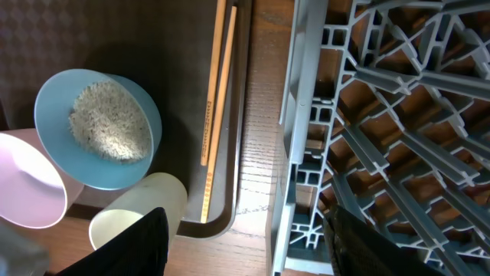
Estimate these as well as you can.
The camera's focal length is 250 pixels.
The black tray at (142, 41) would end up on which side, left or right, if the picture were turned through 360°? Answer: Left.
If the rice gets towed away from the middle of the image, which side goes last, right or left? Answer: Right.
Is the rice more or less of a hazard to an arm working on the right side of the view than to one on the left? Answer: Less.
